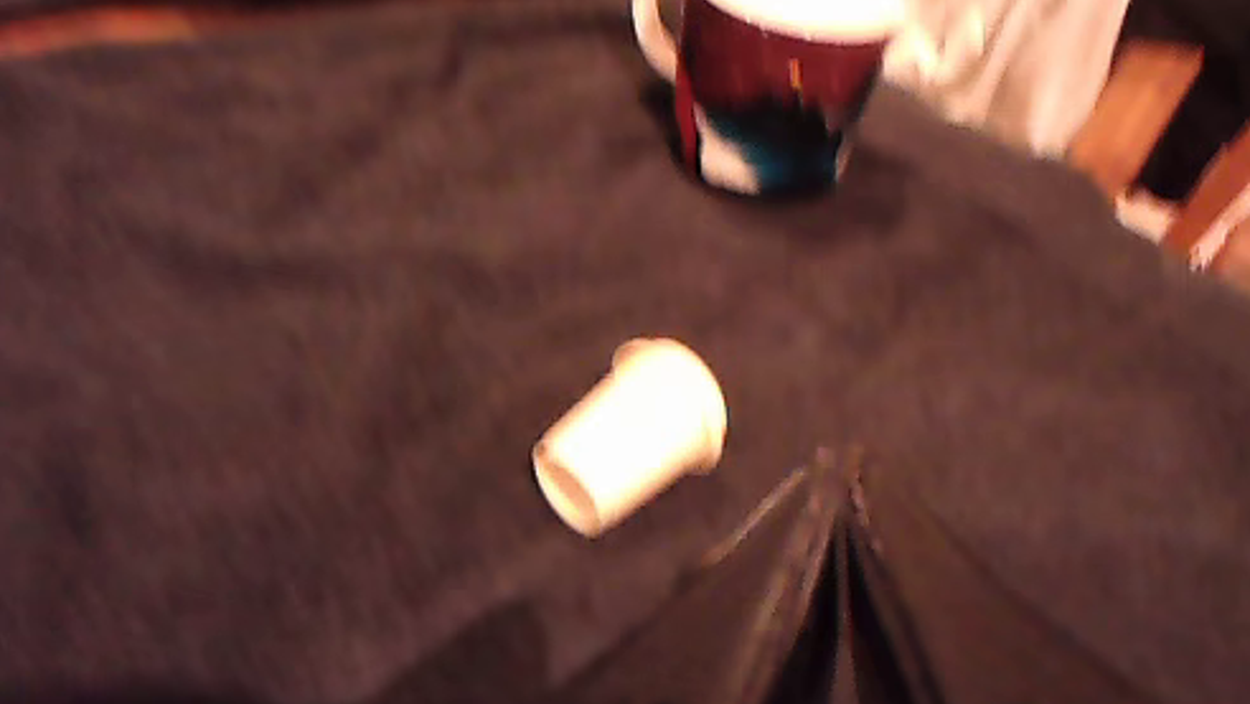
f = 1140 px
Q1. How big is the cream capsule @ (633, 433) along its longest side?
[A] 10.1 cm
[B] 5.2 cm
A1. [B]

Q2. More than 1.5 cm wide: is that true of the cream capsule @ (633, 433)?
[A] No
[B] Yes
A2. [B]

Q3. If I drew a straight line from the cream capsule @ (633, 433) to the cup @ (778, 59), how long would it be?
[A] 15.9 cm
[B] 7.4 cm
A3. [A]

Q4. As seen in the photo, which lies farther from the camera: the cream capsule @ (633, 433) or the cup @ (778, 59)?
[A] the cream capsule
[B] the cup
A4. [B]

